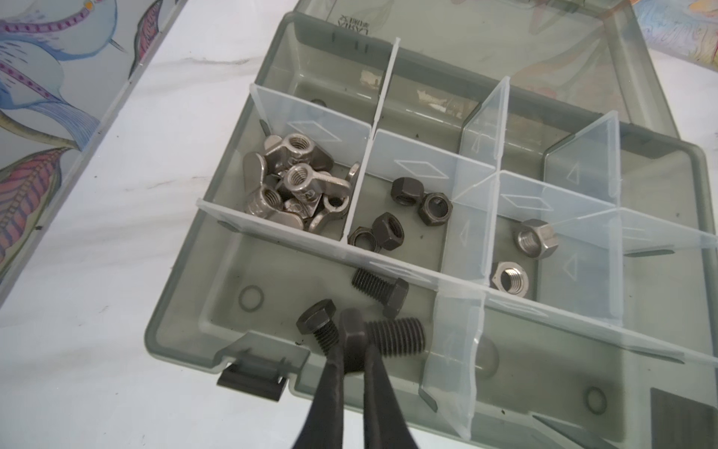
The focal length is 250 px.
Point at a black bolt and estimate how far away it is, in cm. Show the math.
Location: (390, 293)
Endpoints: (351, 282), (403, 301)
Size in the image = sqrt((403 - 351)^2 + (301 - 282)^2) = 55 px
Physical size: about 3.4 cm
Depth = focal length * physical size / size in the image = 250 * 3.4 / 55 = 15.5 cm
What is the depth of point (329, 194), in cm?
16.3
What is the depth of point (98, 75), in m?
0.222
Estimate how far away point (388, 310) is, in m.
0.153
